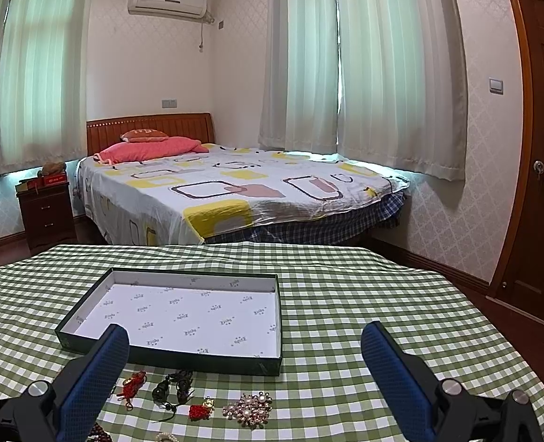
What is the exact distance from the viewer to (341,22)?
5.303ft

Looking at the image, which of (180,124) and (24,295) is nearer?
(24,295)

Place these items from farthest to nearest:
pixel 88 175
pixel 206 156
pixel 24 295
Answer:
1. pixel 206 156
2. pixel 88 175
3. pixel 24 295

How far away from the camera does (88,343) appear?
303mm

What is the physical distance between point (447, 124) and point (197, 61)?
2.520 m

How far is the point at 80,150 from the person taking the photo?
2017 mm

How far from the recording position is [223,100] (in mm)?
2787

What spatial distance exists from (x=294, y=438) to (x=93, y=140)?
2.648 meters

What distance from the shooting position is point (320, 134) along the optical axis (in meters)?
1.944

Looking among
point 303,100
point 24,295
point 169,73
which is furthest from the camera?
point 169,73

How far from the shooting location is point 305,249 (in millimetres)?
738

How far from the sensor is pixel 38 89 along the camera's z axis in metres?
1.620

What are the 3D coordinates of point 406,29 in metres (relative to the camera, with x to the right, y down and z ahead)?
(0.828, -1.157, 1.309)

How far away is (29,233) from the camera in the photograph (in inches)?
64.66

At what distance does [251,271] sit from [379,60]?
1629 mm

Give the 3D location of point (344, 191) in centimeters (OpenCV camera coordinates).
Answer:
(33.2, -13.6, 129.7)

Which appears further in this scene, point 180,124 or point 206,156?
point 180,124

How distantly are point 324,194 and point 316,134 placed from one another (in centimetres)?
91.6

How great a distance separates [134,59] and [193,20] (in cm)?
81.2

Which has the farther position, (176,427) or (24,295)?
(24,295)

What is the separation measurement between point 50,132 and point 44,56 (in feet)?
2.342

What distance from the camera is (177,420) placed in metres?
0.245

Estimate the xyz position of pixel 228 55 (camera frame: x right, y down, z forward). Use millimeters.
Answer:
(-398, -1703, 2579)
